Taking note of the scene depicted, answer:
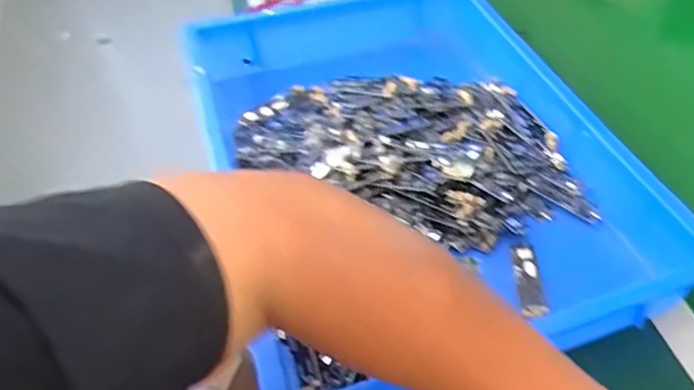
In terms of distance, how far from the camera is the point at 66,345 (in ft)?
0.777

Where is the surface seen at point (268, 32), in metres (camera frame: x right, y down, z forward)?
(-0.088, -0.197, 0.754)

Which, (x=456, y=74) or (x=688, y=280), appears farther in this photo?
(x=456, y=74)

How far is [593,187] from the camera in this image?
552 mm

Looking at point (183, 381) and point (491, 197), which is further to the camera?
point (491, 197)

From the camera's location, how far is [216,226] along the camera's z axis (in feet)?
0.959

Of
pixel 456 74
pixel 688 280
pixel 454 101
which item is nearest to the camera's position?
pixel 688 280

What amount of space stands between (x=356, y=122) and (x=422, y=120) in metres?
0.073

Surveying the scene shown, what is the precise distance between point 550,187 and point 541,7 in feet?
4.138

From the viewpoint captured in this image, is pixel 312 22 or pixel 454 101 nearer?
pixel 454 101

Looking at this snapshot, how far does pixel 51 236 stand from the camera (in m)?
0.250

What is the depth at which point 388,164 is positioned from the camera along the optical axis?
1.817 ft

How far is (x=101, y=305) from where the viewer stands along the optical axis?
0.249m

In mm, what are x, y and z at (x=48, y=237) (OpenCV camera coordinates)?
(-115, 19, 249)

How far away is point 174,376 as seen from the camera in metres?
0.272

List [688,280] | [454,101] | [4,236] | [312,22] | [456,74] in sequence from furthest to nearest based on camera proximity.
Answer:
[456,74] → [312,22] → [454,101] → [688,280] → [4,236]

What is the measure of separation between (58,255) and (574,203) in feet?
1.478

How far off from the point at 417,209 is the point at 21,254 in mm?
346

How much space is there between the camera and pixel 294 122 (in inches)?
27.32

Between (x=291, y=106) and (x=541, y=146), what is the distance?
30.5 cm

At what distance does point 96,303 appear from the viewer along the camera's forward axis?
248 millimetres

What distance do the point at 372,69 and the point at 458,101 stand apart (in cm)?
20.4

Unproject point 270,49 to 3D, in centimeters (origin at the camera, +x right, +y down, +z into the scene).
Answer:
(-8.8, -18.1, 76.9)
